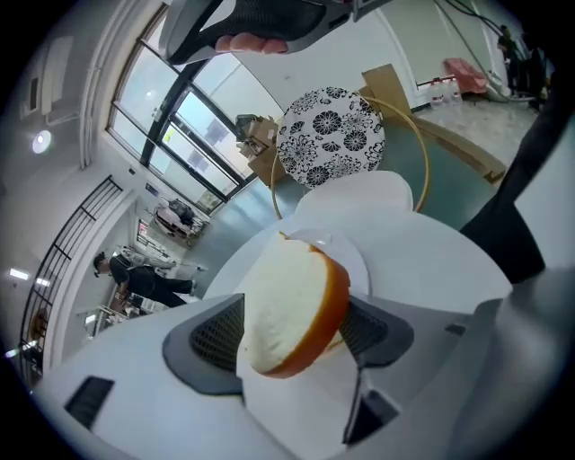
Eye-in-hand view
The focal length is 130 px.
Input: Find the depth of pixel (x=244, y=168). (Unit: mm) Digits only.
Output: 2773
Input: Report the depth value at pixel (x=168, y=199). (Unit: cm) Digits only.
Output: 276.9
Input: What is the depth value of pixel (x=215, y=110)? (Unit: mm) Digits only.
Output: 1811
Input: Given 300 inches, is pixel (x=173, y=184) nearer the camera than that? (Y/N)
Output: Y
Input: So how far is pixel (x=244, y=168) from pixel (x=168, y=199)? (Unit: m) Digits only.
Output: 2.213
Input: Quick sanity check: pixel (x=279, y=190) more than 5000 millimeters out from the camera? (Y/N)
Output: N
